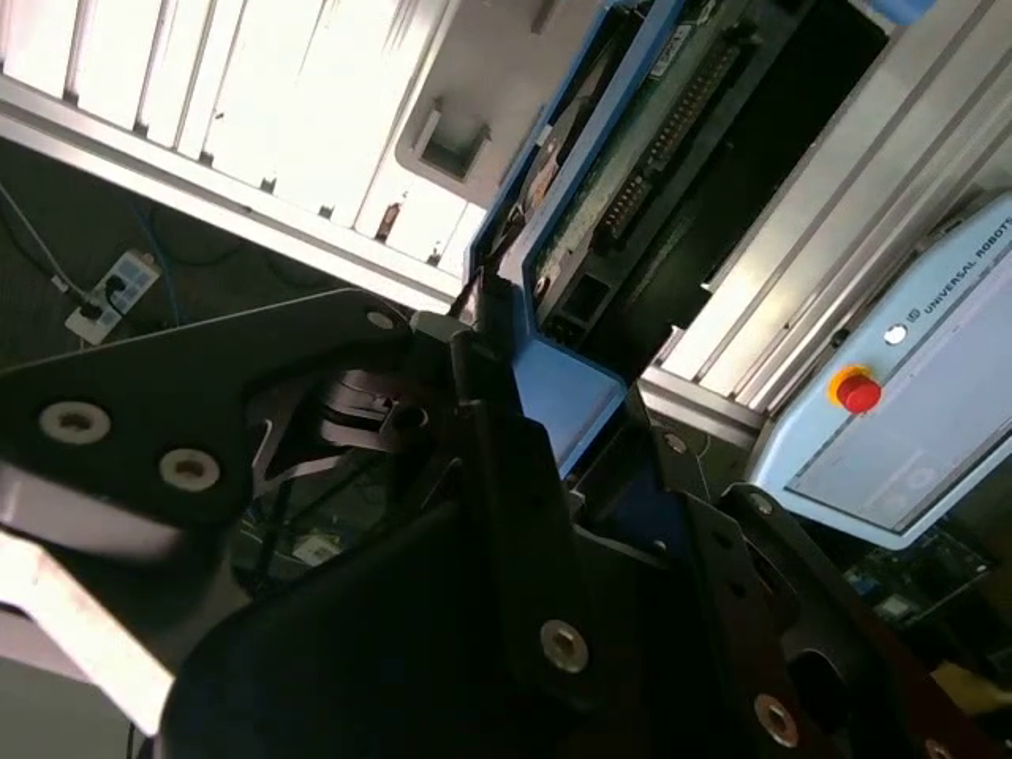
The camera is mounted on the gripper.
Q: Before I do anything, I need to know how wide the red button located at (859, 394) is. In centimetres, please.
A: 2.8
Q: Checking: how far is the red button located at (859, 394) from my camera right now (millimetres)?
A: 466
